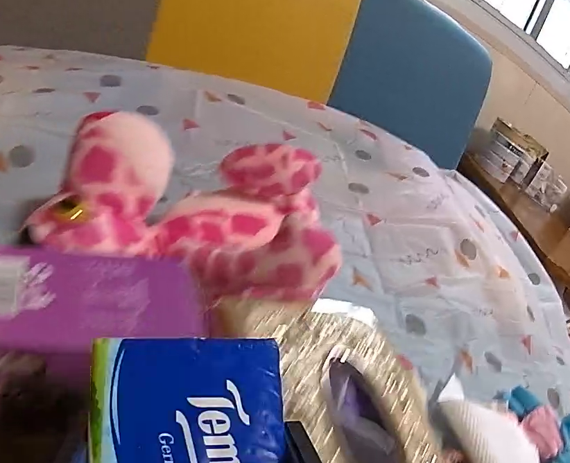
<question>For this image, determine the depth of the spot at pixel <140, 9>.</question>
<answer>737 mm</answer>
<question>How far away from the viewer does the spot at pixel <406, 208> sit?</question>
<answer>609 mm</answer>
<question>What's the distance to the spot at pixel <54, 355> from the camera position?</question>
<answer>152 mm</answer>
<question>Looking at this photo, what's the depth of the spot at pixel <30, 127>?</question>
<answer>435 mm</answer>
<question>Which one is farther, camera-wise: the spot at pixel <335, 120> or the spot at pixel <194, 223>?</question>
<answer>the spot at pixel <335, 120></answer>
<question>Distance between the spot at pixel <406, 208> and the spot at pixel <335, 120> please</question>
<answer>250 mm</answer>
